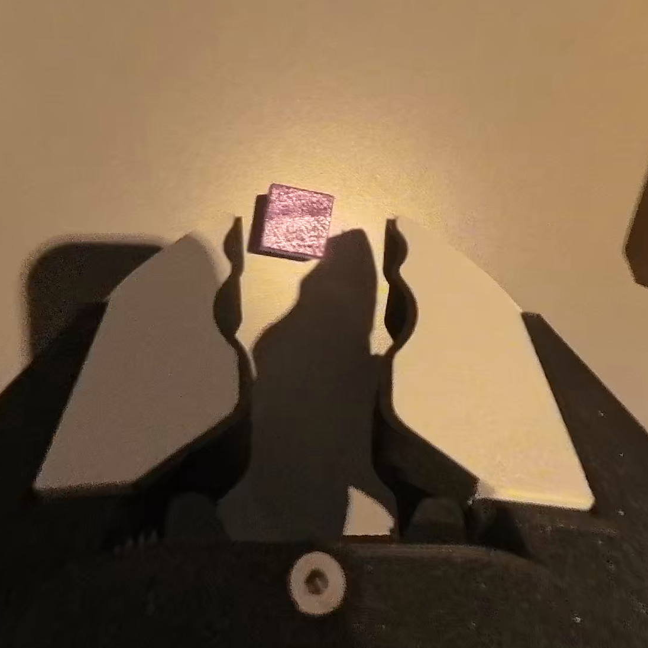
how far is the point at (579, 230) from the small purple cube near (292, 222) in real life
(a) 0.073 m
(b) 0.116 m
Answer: b
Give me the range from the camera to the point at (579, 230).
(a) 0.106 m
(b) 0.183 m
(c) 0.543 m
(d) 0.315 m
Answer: b
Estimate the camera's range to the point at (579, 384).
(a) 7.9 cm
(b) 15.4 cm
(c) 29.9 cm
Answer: a
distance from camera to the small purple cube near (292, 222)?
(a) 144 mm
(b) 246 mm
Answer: a
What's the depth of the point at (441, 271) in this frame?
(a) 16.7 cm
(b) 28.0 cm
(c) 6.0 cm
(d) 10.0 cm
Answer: d
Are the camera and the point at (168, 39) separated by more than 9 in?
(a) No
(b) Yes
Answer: a
